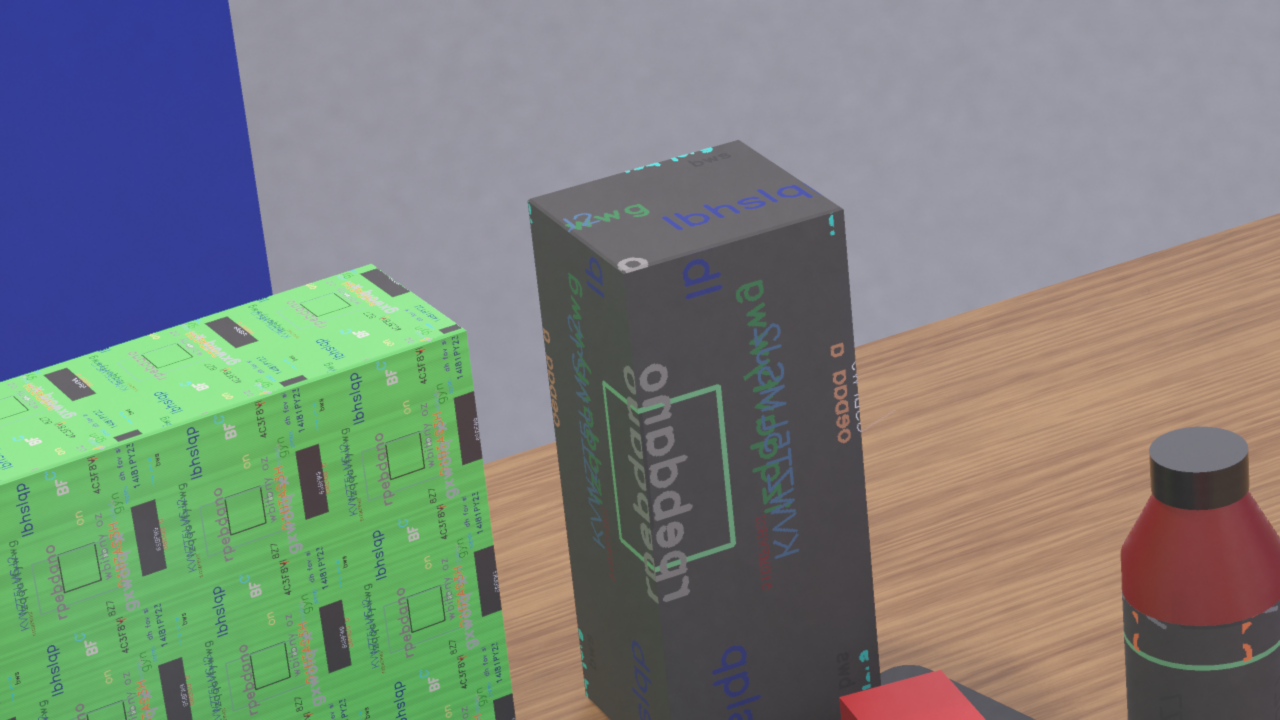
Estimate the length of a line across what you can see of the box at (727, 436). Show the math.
True size ~ 10.2 cm
Edge pixels: (558, 457), (859, 421)
Apparent size = sqrt((859 - 558)**2 + (457 - 421)**2) = 303 px
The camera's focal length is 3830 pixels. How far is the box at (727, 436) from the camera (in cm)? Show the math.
Distance from the camera = focal length * true size / apparent size = 3830 * 10.2 / 303 = 128.9 cm
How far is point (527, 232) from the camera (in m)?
3.354
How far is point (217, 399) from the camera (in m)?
1.074
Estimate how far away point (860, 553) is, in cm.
123.9
